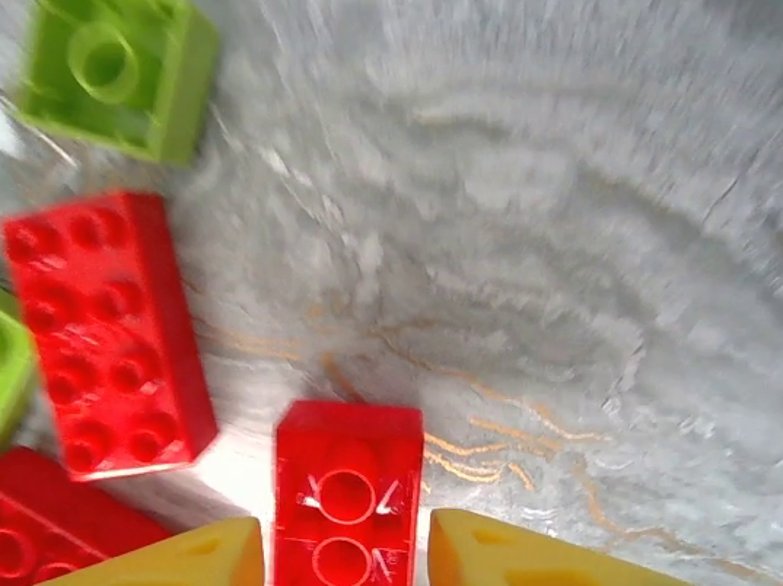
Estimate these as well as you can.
Query: Is the red brick at column 346, row 470 inside 0.01 m of the manipulator's finger tips?
Result: No
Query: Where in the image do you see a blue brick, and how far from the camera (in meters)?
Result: The camera can't see the blue brick from here.
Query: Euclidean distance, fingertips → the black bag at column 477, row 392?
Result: This photo doesn't show any black bag.
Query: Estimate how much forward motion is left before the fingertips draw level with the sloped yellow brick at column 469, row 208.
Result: I can't find the sloped yellow brick in this picture.
